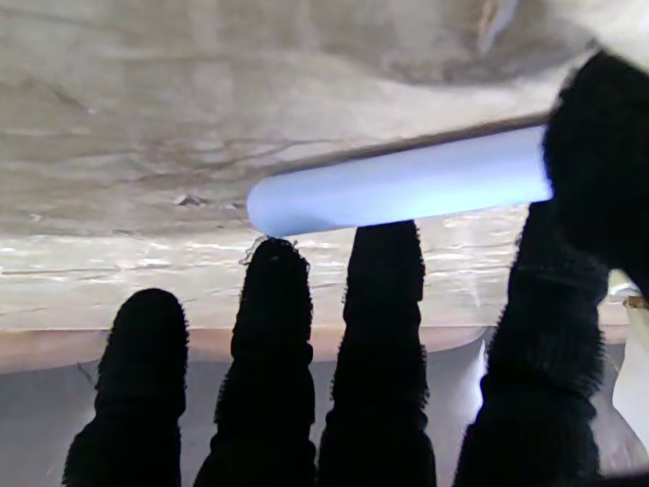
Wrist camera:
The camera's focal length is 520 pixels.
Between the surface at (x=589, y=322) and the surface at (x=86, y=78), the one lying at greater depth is the surface at (x=589, y=322).
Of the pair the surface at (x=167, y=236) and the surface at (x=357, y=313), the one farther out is the surface at (x=167, y=236).
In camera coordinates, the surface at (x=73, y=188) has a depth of 0.127 meters.
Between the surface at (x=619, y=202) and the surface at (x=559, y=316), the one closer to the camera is the surface at (x=619, y=202).
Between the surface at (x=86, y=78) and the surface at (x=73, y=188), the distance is 0.052 meters.
